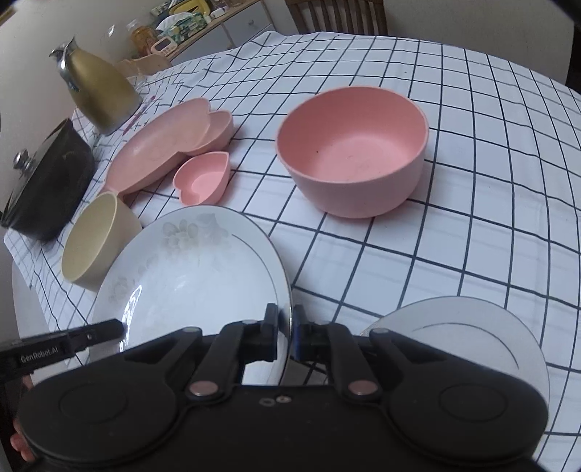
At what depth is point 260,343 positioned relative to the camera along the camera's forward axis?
0.09 m

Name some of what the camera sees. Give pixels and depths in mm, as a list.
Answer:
- checked tablecloth [453, 225]: 176 mm

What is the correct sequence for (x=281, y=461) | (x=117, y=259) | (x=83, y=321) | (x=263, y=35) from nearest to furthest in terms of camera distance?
(x=281, y=461), (x=117, y=259), (x=83, y=321), (x=263, y=35)

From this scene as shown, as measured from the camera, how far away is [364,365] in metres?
0.07

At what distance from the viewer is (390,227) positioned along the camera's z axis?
19.4 centimetres

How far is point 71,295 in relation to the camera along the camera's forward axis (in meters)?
0.30

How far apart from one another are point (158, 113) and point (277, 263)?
1.507 ft

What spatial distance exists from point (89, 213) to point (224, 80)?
32.6 centimetres

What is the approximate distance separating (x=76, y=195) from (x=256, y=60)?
431 mm

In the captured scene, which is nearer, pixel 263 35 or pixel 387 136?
pixel 387 136

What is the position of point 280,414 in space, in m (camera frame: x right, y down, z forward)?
(-0.001, 0.035, 0.049)

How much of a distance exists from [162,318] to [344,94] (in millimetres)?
240

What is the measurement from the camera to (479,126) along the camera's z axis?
204 mm

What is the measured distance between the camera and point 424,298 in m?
0.16

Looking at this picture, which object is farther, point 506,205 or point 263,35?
point 263,35

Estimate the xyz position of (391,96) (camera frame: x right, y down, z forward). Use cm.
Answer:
(8.6, -12.1, 18.1)

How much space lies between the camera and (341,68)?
1.044 feet

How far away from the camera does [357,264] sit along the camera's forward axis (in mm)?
190
